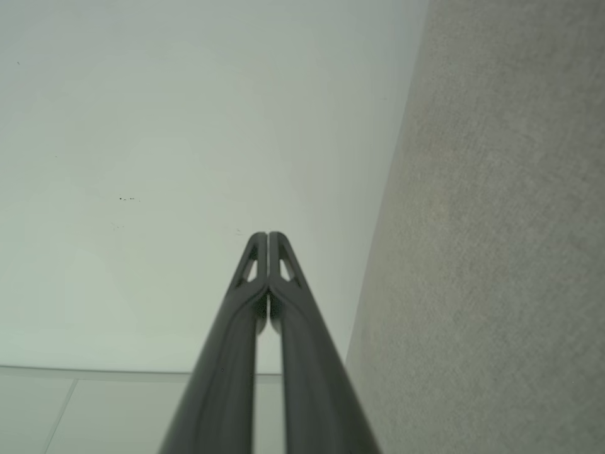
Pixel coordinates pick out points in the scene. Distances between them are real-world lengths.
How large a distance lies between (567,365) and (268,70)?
1.292ft

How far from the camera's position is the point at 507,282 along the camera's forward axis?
0.613 feet

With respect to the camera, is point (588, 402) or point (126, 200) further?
point (126, 200)

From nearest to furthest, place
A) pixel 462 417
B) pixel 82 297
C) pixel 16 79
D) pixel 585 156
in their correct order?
1. pixel 585 156
2. pixel 462 417
3. pixel 16 79
4. pixel 82 297

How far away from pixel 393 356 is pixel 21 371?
31.82 inches

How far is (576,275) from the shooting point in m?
0.149

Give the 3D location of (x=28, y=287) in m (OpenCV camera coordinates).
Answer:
(-0.511, 0.114, 0.507)

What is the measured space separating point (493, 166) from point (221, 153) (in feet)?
1.099

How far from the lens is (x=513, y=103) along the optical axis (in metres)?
0.181

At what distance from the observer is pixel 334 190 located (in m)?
0.509

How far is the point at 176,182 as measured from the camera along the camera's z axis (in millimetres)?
441

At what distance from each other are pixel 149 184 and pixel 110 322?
0.320m

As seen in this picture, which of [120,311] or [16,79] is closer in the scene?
[16,79]

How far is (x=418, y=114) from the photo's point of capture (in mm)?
289

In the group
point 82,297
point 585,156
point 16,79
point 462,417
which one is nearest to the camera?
point 585,156

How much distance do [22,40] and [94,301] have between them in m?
0.429

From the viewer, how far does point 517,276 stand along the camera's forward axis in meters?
0.180

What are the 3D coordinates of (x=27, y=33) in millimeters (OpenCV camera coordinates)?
(-347, -247, 334)

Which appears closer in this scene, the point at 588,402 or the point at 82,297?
the point at 588,402

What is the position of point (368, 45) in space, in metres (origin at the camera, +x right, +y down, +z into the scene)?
(0.084, -0.235, 0.402)

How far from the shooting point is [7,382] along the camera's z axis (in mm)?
596

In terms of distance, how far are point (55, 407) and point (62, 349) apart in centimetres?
13.7

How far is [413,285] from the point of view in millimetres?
294
